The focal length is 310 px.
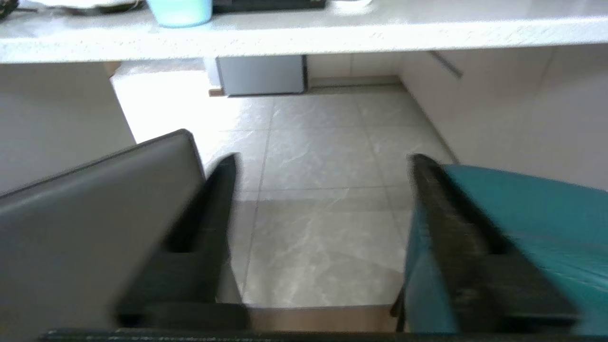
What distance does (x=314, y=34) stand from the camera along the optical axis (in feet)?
1.649

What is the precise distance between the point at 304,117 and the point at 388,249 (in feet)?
3.664

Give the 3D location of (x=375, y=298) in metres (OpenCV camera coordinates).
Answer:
(0.230, 0.420, 1.010)

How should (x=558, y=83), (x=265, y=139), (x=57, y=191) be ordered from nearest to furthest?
1. (x=57, y=191)
2. (x=558, y=83)
3. (x=265, y=139)

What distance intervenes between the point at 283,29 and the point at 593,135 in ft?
2.618

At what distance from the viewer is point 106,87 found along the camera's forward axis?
43.41 inches

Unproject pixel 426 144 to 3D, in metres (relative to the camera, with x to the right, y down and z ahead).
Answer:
(0.672, -0.153, 1.714)

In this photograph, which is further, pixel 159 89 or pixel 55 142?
pixel 159 89

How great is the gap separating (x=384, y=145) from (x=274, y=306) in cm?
107.9

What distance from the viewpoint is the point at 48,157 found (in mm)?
860

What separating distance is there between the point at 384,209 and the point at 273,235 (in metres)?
0.495

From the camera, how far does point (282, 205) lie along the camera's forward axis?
1.373m

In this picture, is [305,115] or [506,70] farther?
[305,115]

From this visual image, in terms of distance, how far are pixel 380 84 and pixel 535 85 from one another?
148.7cm

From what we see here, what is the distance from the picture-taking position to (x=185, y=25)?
0.540m

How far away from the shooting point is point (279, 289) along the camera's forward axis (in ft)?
3.443

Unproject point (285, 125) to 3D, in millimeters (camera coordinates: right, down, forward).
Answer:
(-130, -291, 1932)

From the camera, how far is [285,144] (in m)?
1.764

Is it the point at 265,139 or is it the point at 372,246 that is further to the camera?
the point at 265,139

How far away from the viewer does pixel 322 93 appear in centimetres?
227.9

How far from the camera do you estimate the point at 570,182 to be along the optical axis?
2.692 ft

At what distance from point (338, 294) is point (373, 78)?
1.794m

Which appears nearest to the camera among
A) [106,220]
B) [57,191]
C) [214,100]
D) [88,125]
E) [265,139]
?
[57,191]
